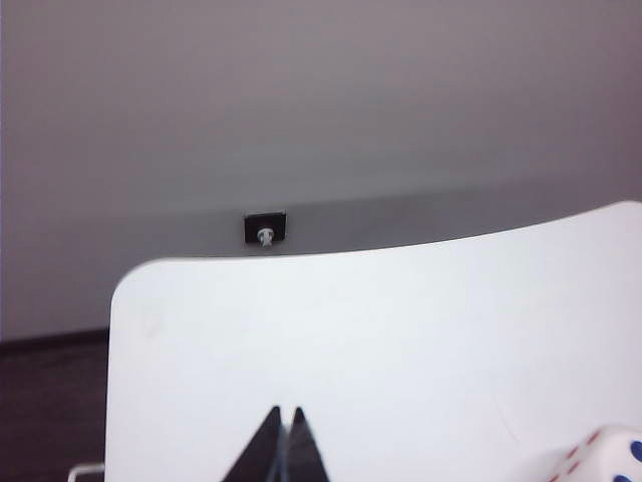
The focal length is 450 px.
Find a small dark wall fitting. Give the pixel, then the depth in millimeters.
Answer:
(266, 227), 1005 millimeters

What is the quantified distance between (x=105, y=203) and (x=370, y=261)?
1.917 feet

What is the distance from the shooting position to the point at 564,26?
30.86 inches

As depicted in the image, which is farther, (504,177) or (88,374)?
(88,374)

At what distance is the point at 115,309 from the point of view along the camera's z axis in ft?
1.508

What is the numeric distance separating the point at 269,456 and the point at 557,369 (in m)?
0.463

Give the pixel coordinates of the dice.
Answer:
(612,457)

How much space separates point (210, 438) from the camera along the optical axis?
1.272ft

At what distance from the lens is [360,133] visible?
86.5 centimetres

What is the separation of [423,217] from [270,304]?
0.689 meters

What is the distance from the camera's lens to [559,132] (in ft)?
3.183

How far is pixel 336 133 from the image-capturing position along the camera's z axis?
85.4 centimetres

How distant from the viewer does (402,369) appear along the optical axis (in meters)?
0.447

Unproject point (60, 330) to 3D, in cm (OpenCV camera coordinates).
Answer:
(-66.5, 21.9, 113.3)

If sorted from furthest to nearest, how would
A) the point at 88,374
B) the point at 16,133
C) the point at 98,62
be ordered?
1. the point at 88,374
2. the point at 16,133
3. the point at 98,62

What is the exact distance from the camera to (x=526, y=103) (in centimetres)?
89.5

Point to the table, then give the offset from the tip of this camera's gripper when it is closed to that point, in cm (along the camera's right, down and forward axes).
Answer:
(381, 332), offset (6.3, 5.6, 37.7)

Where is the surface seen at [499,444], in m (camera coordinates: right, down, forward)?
(0.151, 0.180, 0.407)

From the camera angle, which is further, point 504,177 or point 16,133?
point 504,177

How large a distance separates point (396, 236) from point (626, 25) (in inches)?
24.01
